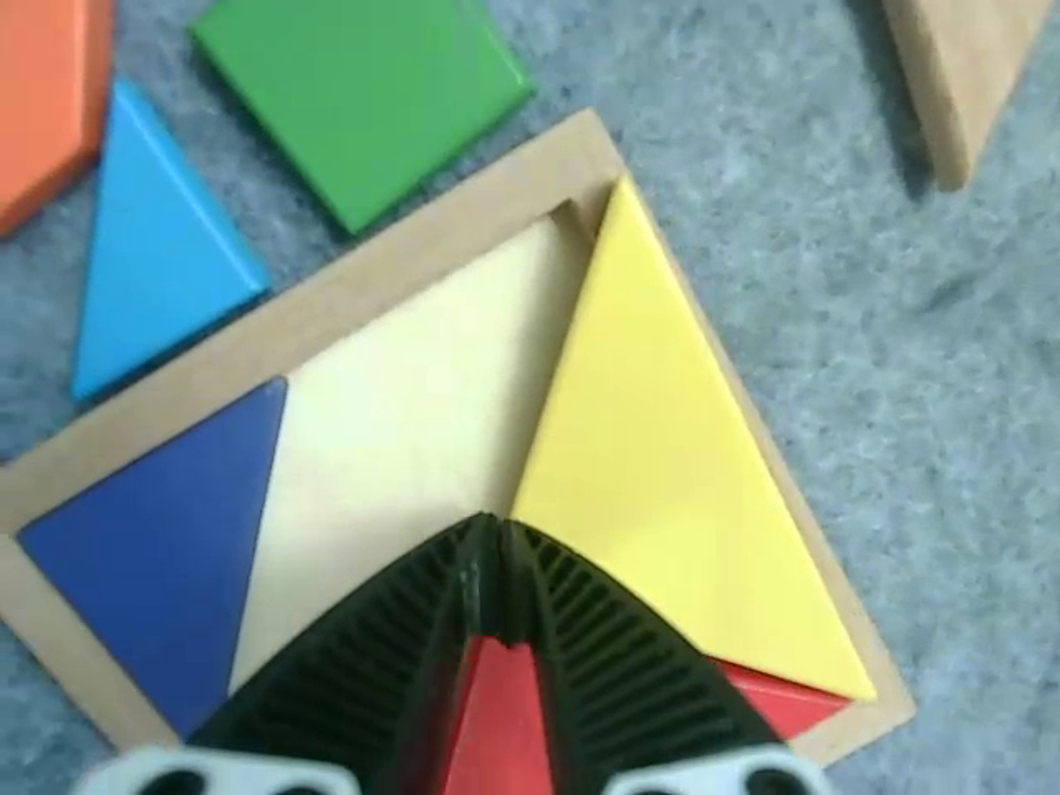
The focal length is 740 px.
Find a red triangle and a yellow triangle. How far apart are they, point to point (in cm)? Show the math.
Red triangle: pixel (792, 708), depth ~ 13.1 cm
Yellow triangle: pixel (646, 476), depth ~ 11.5 cm
Offset in the image plane ~ 5.0 cm
Depth offset = 13.1 - 11.5 = 1.6 cm
Distance = sqrt(offset in the image plane**2 + depth offset**2) = sqrt(5.0**2 + 1.6**2) = 5.2 cm
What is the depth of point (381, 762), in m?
0.076
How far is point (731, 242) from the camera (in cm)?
12.4
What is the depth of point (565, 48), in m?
0.115
